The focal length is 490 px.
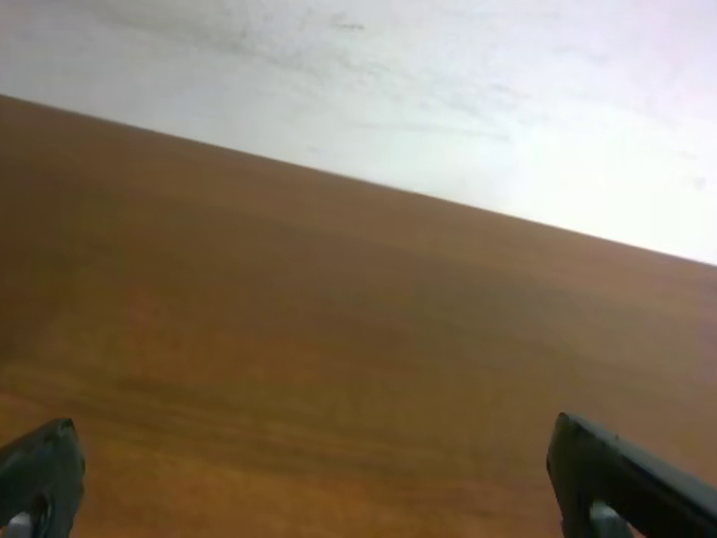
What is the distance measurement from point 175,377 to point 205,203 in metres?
0.230

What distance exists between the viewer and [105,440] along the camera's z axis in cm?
25.1

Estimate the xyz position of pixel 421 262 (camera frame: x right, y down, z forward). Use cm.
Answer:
(6.2, -0.7, 48.9)

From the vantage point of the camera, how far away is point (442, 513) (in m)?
0.271

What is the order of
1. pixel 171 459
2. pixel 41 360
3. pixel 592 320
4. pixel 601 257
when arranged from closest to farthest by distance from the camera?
pixel 171 459
pixel 41 360
pixel 592 320
pixel 601 257

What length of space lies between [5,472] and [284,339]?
0.282 m

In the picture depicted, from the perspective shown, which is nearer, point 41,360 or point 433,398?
point 41,360

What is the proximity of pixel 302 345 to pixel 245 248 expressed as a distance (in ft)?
0.416

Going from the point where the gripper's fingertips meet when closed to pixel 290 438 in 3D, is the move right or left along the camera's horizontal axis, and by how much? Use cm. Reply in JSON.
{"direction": "left", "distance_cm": 3.2}

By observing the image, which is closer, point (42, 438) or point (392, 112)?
point (42, 438)

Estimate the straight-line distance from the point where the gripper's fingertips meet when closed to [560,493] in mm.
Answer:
48

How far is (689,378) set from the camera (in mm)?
438

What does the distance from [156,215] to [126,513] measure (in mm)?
285

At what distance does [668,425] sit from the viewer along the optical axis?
381 millimetres

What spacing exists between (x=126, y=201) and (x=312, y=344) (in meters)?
0.244

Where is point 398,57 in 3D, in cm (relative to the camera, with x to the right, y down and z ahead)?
(4.3, -23.4, 54.1)

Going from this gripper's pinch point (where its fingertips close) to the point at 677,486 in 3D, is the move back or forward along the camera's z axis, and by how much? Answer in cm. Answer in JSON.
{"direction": "back", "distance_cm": 2.7}

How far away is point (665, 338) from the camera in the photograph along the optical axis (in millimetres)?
485

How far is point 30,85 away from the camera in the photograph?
22.44 inches

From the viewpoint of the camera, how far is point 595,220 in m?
0.638

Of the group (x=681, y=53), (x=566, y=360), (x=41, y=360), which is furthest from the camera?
(x=681, y=53)

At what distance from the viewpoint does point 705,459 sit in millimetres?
361

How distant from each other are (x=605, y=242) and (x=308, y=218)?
390mm

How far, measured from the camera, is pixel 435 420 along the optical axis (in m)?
0.324

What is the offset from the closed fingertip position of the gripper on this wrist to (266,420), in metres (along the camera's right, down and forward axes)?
(-0.047, 0.058, 0.195)

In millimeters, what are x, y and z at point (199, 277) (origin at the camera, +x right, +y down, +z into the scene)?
(-129, 7, 382)
